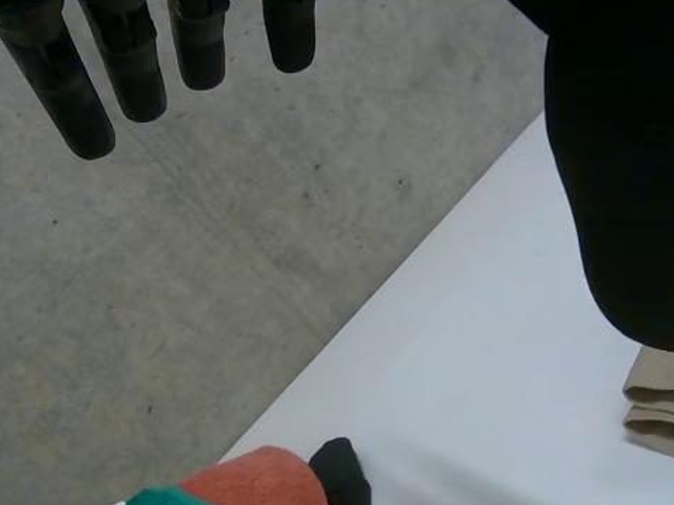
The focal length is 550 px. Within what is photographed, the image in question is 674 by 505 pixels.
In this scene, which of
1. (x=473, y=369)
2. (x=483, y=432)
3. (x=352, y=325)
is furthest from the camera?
(x=352, y=325)

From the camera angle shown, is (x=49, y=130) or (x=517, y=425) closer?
(x=517, y=425)

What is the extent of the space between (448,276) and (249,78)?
1.102 ft

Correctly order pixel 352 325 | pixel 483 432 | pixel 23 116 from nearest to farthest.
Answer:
pixel 483 432 → pixel 23 116 → pixel 352 325

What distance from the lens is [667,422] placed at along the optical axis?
0.262m

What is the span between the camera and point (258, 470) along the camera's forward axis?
0.383 meters

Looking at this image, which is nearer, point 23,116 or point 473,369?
point 473,369

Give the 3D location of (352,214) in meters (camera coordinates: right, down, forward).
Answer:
(0.019, -0.048, 0.713)

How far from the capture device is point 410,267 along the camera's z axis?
694mm

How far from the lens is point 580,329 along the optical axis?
0.358m

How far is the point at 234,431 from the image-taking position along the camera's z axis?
633 mm

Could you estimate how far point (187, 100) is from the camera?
0.642 m

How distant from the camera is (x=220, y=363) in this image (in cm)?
63.3

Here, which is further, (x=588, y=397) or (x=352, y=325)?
(x=352, y=325)

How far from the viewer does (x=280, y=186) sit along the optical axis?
26.72 inches

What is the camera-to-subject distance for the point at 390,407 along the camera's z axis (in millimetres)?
443

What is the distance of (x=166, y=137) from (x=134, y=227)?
11.0 cm

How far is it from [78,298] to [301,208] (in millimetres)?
279

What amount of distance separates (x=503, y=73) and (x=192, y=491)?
0.704 meters

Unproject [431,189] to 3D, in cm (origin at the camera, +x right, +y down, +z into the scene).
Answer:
(12.7, -8.5, 76.1)

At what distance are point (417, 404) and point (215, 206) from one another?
34.9 centimetres

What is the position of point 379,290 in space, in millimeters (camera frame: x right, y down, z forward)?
(53, 49, 708)

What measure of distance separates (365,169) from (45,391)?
0.458 m
